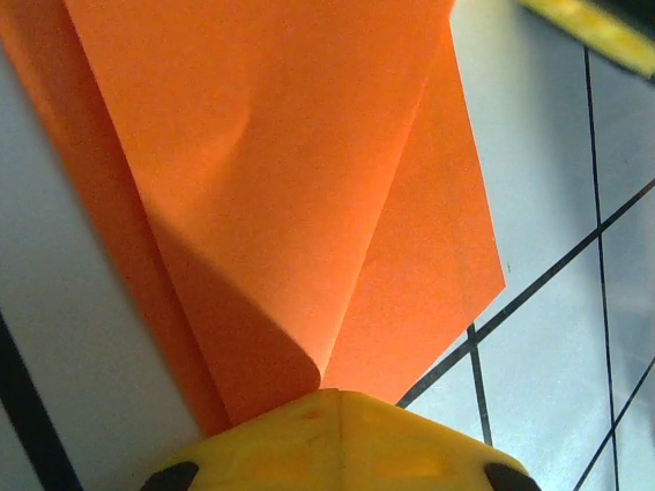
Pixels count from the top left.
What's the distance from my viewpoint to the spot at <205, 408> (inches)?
Looking through the camera, the spot at <205, 408> is about 3.1in away.
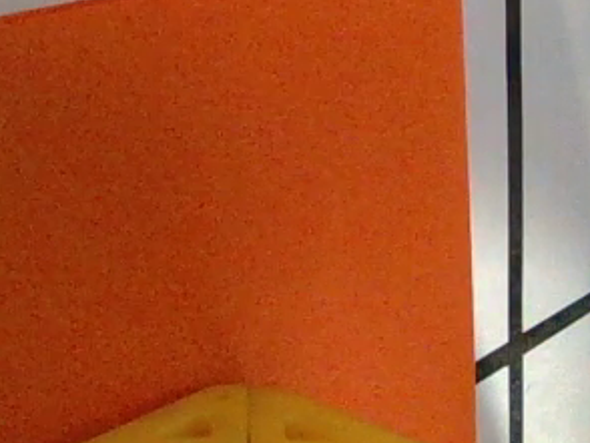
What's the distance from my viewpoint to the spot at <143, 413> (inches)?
Looking through the camera, the spot at <143, 413> is about 3.3in away.
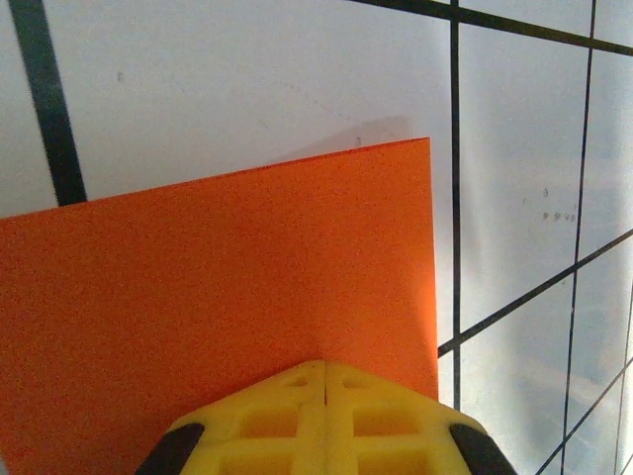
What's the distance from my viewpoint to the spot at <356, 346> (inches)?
Looking through the camera, the spot at <356, 346> is about 3.8in away.
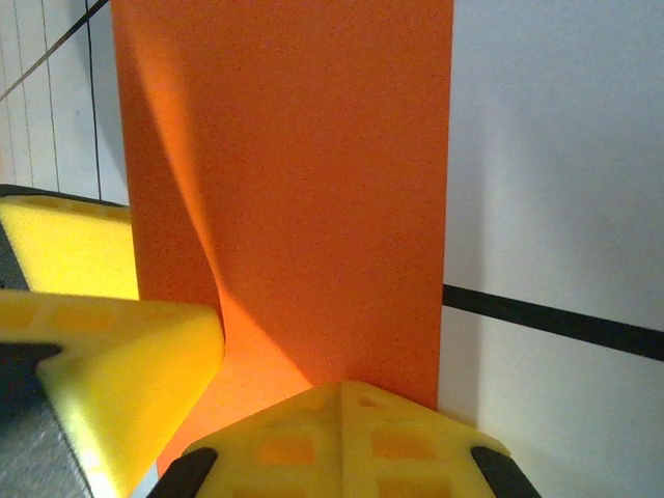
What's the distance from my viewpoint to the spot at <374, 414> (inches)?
Looking through the camera, the spot at <374, 414> is about 2.9in away.
